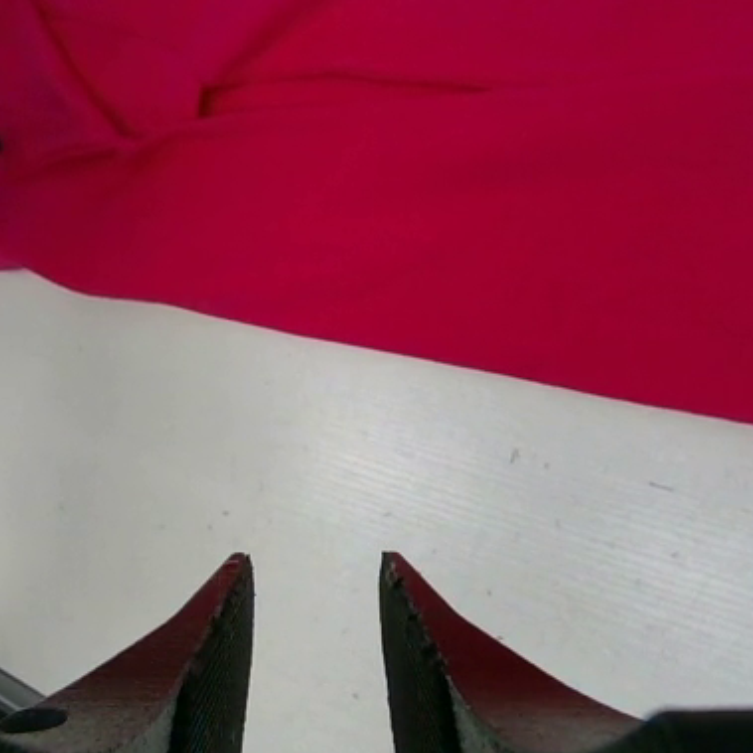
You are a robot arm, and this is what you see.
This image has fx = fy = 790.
the t-shirt seen at 652,183 side-to-side offset from the jaws: right: 12.8 centimeters
the t-shirt seen at 652,183 depth along approach from the fingertips: 19.3 centimeters
